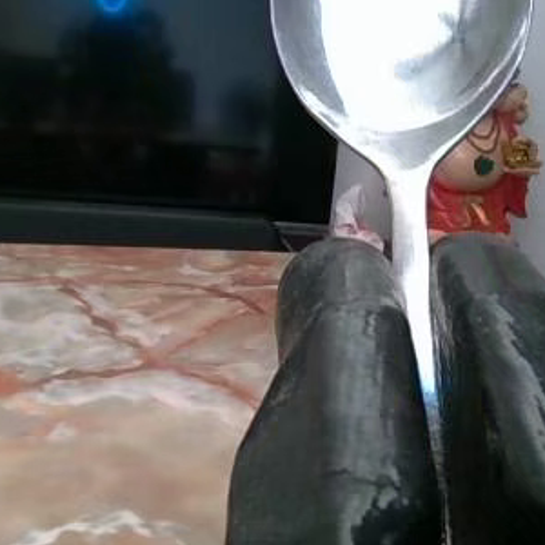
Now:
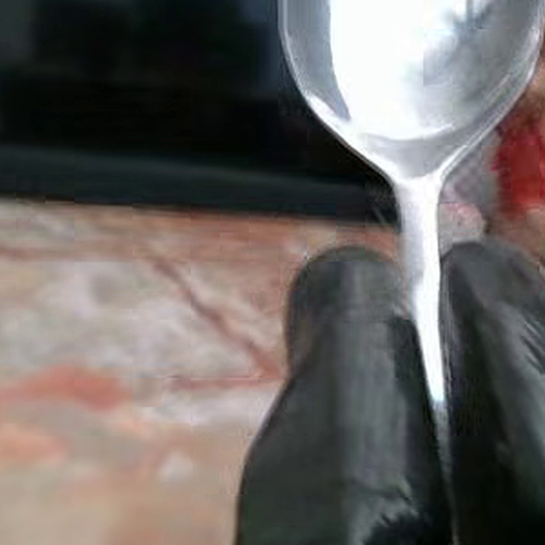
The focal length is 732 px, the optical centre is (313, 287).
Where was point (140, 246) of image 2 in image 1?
[48, 273]
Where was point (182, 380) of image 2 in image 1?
[73, 372]
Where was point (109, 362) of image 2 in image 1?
[12, 361]
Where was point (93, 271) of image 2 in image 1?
[4, 294]
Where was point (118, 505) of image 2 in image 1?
[12, 460]
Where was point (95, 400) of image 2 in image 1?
out of view
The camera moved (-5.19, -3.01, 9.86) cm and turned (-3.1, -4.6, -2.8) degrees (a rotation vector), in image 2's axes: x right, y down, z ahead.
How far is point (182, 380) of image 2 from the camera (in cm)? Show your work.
Same point in image 1: (73, 372)
Lens distortion: small
With the camera's turn undone = (73, 372) rotated by (3.1, 4.6, 2.8) degrees = (135, 321)
Disparity in y = 321 - 380 = -59 px
Pixels from centre = 321 - 287 = 34 px
Depth = (focal length * move down - pixels from centre * move ahead) / disparity = (732 * (-3.01) - 34 * 9.86) / (-59) = (-2203.32 - 335.24) / (-59) = -2538.56 / (-59) = 43.0 cm
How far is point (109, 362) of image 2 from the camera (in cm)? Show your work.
Same point in image 1: (12, 361)
Lens distortion: small
With the camera's turn undone = (12, 361) rotated by (3.1, 4.6, 2.8) degrees = (77, 307)
Disparity in y = 307 - 362 = -55 px
Pixels from centre = 307 - 287 = 20 px
Depth = (focal length * move down - pixels from centre * move ahead) / disparity = (732 * (-3.01) - 20 * 9.86) / (-55) = (-2203.32 - 197.2) / (-55) = -2400.52 / (-55) = 43.6 cm
